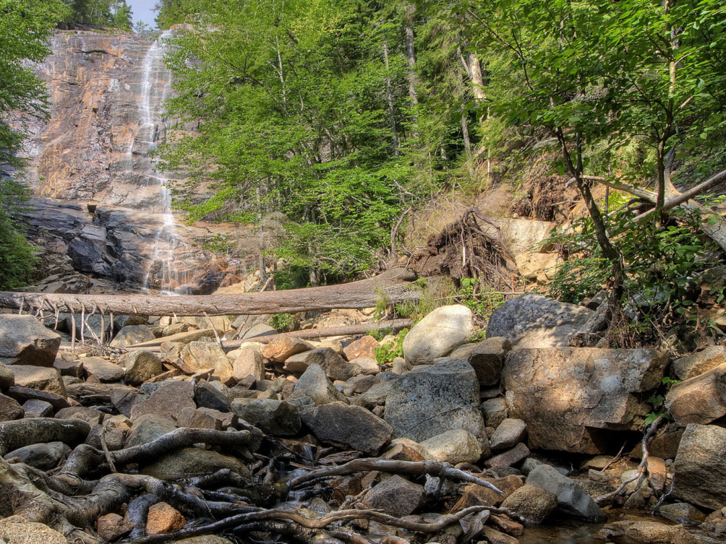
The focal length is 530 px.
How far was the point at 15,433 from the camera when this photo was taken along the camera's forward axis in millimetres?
3869

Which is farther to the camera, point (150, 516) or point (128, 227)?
point (128, 227)

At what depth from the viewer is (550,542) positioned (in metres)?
4.58

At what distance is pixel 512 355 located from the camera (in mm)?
6989

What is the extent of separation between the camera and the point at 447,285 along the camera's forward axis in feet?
38.8

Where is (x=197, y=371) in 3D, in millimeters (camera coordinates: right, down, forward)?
(-2916, 1736, 8798)

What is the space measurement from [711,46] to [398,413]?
4.61 meters

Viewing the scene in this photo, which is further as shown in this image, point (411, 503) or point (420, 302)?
point (420, 302)

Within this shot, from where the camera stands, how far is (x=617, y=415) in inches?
237

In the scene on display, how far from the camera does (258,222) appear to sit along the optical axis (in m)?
16.5

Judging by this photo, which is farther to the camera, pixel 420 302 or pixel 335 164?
pixel 335 164

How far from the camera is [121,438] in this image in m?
4.80

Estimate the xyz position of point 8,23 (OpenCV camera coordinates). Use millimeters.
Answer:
(-9528, -6683, 13247)

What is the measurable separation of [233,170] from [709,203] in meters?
11.2

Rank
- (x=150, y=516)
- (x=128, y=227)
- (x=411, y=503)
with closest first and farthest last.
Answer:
(x=150, y=516) < (x=411, y=503) < (x=128, y=227)

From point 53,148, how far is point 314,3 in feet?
75.7

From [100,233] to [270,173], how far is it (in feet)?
36.8

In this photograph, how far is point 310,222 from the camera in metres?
16.8

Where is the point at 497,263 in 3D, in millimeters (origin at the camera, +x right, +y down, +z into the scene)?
(2549, -132, 11375)

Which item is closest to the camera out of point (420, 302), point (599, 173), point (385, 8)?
point (599, 173)

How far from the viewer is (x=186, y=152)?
15914 mm

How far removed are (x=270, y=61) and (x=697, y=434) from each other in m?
15.0

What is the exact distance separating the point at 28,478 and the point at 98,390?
4.50 m
